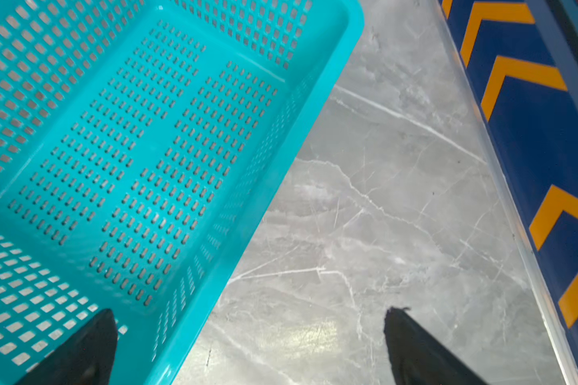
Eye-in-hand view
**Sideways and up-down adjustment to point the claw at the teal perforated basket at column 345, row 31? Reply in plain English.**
Move the gripper 7.9 cm right and 8.2 cm up.

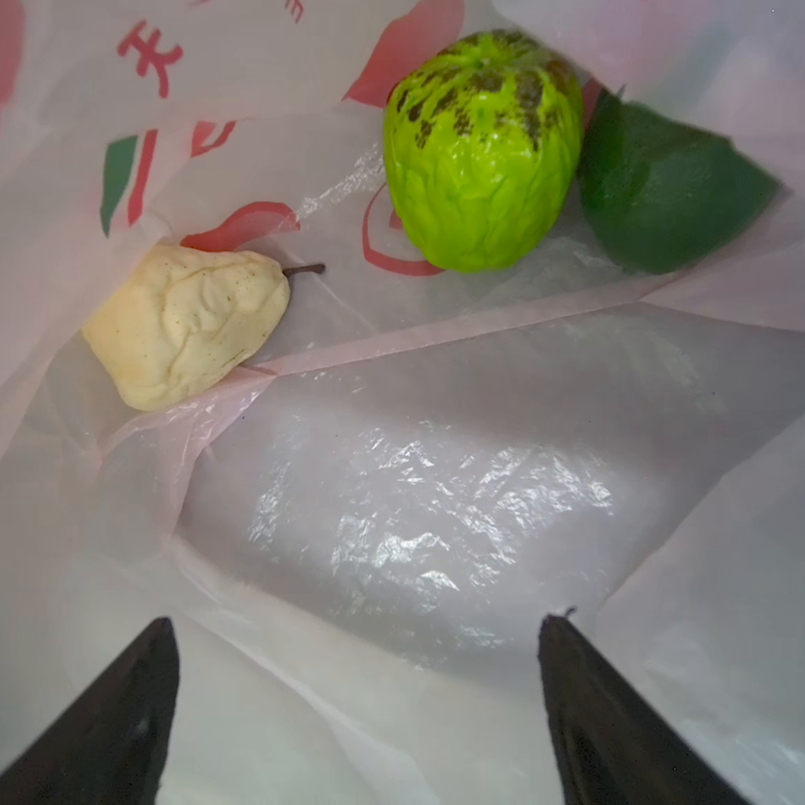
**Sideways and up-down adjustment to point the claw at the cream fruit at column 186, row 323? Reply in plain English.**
Move the gripper 7.0 cm left and 1.7 cm up.

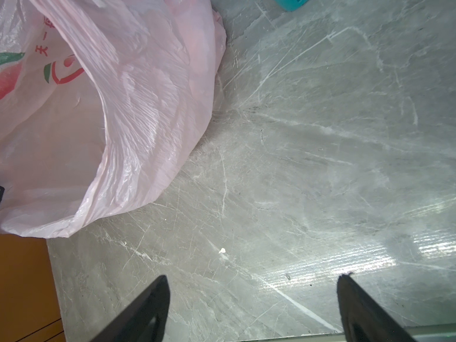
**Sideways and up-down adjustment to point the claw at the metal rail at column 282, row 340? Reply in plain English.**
Move the gripper 4.1 cm right and 21.6 cm down.

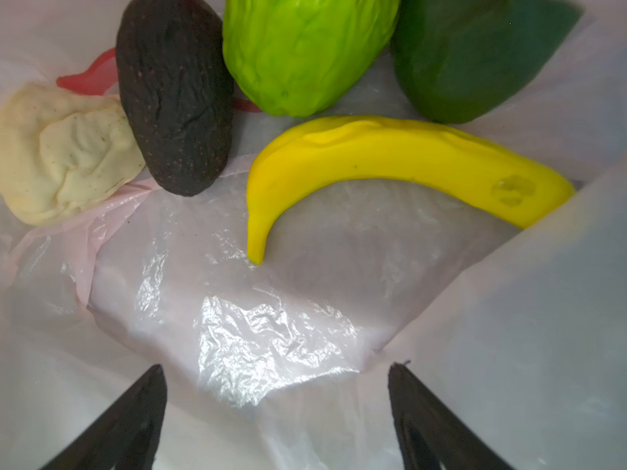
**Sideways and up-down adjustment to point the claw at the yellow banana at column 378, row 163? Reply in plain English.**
Move the gripper 4.7 cm right and 5.8 cm up.

